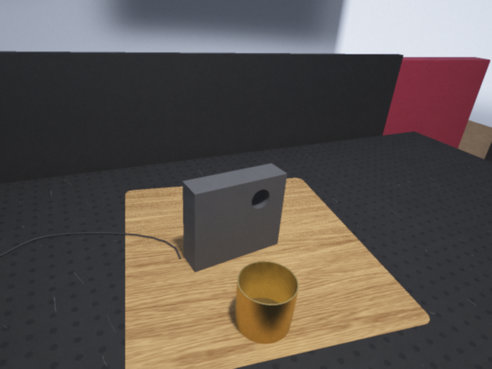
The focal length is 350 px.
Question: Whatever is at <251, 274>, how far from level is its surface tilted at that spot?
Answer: Approx. 89°.

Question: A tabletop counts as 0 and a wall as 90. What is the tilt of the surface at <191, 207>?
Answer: Approx. 90°.

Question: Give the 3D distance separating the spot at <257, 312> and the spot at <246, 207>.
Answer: Approx. 16.9 cm.

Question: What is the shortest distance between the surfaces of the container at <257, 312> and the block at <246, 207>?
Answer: Approx. 8.6 cm.

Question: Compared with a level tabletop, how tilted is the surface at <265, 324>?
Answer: Approx. 88°.

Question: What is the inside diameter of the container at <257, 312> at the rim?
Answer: Approx. 7.2 cm.

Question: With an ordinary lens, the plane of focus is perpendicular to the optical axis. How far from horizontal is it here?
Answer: Approx. 62°.

